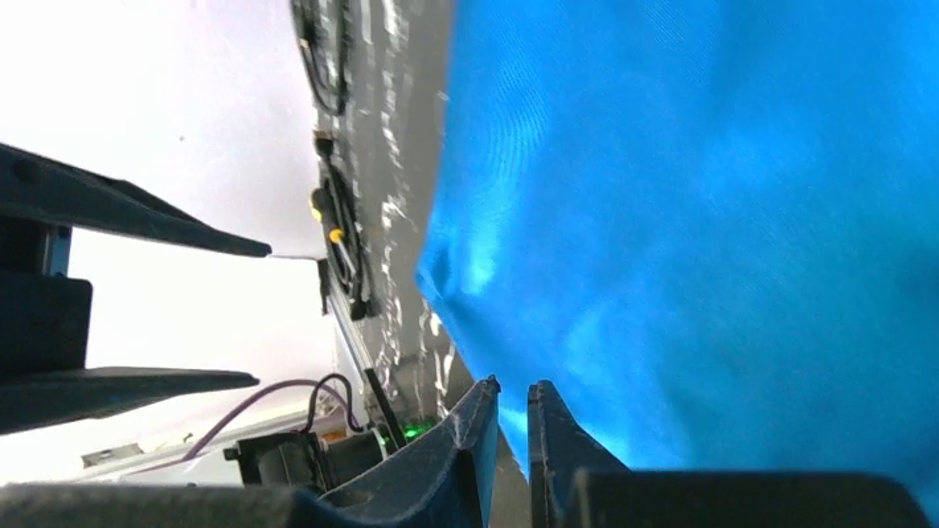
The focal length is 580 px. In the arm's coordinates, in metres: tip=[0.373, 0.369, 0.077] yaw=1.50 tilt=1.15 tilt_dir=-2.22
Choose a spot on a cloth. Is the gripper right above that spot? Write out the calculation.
Cloth: at (762, 238)
Spot straight below the gripper: (670, 351)
Gap right in the picture ≈ 0.030 m
Gap up in the picture ≈ 0.040 m
Picture right, in the arm's axes = (cos(yaw), sin(yaw)) = (cos(1.50), sin(1.50)) = (0.071, 0.997)
Picture up, in the arm's axes = (-sin(yaw), cos(yaw)) = (-0.997, 0.071)
Move = gap right × picture right + gap up × picture up = 0.030 × (0.071, 0.997) + 0.040 × (-0.997, 0.071) = (-0.038, 0.033) m
Target = tip + move = (0.373, 0.369) + (-0.038, 0.033) = (0.335, 0.402) m
Distance to move = √((-0.038)² + 0.033²) = 0.050 m
Lined up (within 0.02 m)? 0.050 ≥ 0.02, so no
